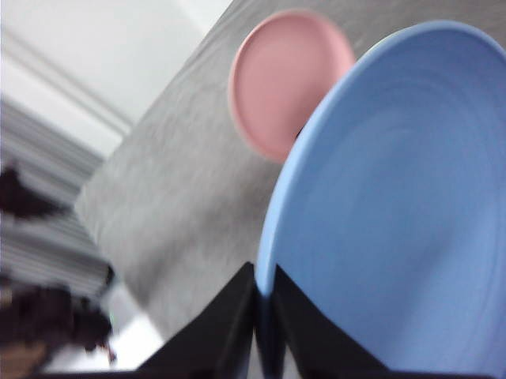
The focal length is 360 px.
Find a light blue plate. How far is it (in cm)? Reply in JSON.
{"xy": [385, 225], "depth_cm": 14.5}
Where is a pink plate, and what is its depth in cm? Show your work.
Location: (288, 62)
Edge pixels: (241, 132), (324, 17)
Span in pixels = √((324 - 241)² + (132 - 17)²) = 142 px
True span ≈ 18.1 cm
Depth = focal length · true span / span in pixels = 360 · 18.1 / 142 = 45.9 cm
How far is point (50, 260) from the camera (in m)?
1.601
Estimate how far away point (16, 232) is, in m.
1.454
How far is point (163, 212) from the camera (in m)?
0.669
